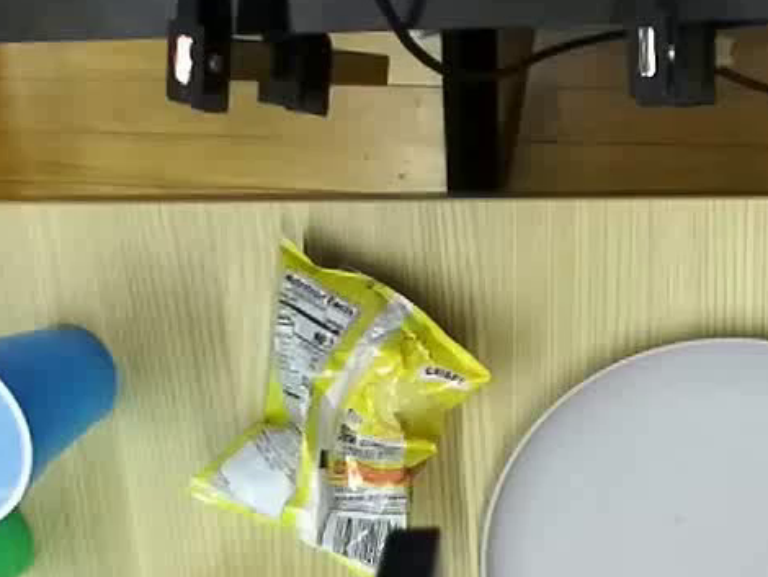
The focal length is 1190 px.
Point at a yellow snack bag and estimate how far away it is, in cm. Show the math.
Position in the image: (375, 371)
Edges: (290, 526), (393, 291)
Size in the image = sqrt((393 - 290)**2 + (526 - 291)**2) = 257 px
Physical size ~ 13.0 cm
Distance = focal length * physical size / size in the image = 1190 * 13.0 / 257 = 60.2 cm
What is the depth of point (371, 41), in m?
1.28
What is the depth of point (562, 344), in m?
0.61
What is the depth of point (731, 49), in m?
1.25
